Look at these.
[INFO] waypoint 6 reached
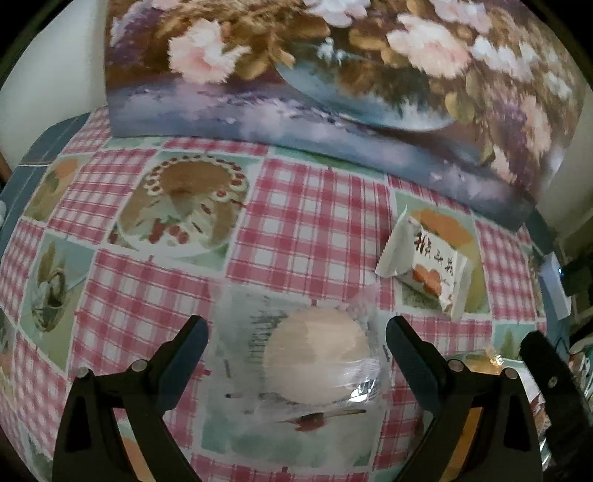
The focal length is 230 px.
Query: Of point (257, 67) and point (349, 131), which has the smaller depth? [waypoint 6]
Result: point (257, 67)
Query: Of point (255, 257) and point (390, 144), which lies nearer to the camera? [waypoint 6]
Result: point (255, 257)
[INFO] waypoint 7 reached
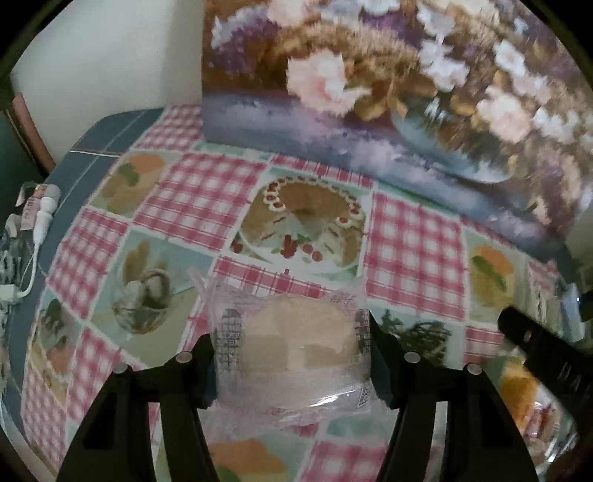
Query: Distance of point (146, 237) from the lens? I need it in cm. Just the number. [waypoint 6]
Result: 15.2
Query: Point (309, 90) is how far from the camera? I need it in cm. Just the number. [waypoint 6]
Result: 16.2
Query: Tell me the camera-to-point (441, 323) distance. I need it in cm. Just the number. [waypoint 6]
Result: 15.1
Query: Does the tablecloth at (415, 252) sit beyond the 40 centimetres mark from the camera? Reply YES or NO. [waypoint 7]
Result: NO.
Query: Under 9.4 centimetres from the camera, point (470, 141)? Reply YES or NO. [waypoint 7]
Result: NO.
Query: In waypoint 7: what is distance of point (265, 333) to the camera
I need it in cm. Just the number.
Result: 9.1
